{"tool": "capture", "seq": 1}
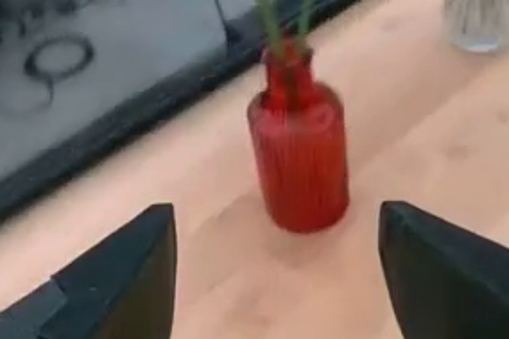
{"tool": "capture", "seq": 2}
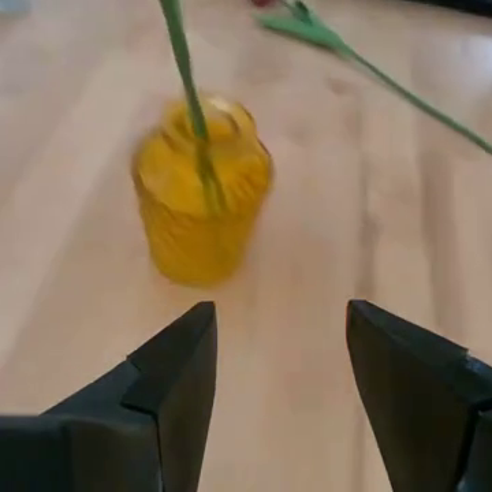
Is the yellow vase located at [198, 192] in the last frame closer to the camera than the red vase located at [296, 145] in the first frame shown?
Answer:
Yes
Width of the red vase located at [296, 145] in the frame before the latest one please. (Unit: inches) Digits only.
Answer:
2.2
